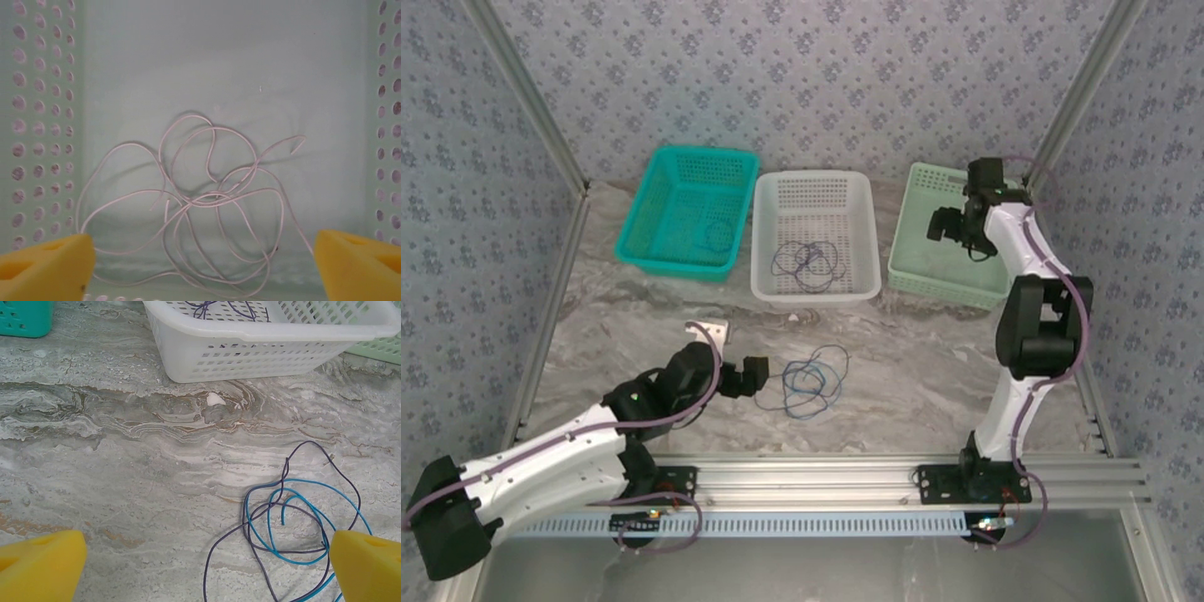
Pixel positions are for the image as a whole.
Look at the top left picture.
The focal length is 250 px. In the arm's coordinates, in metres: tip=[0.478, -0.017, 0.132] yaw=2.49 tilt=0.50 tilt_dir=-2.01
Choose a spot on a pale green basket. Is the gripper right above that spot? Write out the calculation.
Pale green basket: at (37, 125)
Spot straight below the gripper: (218, 199)
Gap right in the picture: about -0.119 m
Gap up in the picture: about 0.057 m
Picture right, in the arm's axes = (cos(yaw), sin(yaw)) = (cos(2.49), sin(2.49)) = (-0.795, 0.606)
Picture up, in the arm's axes = (-sin(yaw), cos(yaw)) = (-0.606, -0.795)
Move = gap right * picture right + gap up * picture up = -0.119 * (-0.795, 0.606) + 0.057 * (-0.606, -0.795) = (0.060, -0.117) m
Target = tip + move = (0.478, -0.017) + (0.060, -0.117) = (0.538, -0.134) m
Length of the move = sqrt(0.060^2 + (-0.117)^2) = 0.131 m
Lined up (within 0.02 m)? 0.131 >= 0.02, so no
